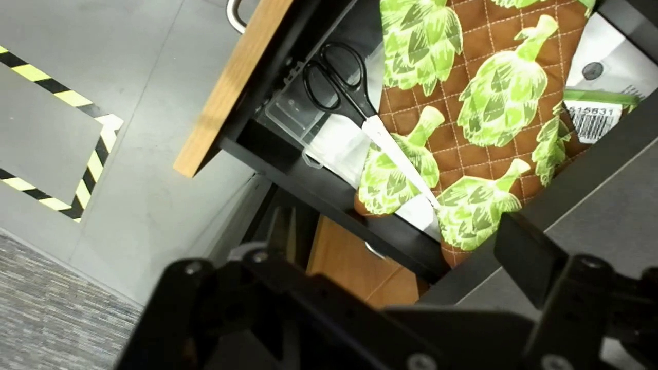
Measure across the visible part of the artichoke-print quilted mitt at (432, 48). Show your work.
Real size ≈ 5.8 cm
Edges: (384, 48), (461, 48)
Size in pixels = 461 − 384 = 77 px
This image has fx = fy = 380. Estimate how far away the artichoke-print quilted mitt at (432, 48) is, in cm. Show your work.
Depth = focal length × real size ÷ size in pixels = 380 × 5.8 ÷ 77 = 28.6 cm
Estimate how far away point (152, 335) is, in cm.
8.3
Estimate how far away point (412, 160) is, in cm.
32.1
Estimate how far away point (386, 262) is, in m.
0.531
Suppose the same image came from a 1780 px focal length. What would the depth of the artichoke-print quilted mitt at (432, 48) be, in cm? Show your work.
Depth = focal length × real size ÷ size in pixels = 1780 × 5.8 ÷ 77 = 134.1 cm
